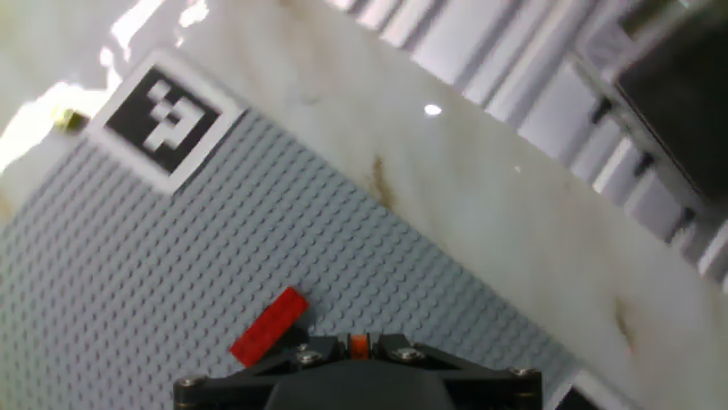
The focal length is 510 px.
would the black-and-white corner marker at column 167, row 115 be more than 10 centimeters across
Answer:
No
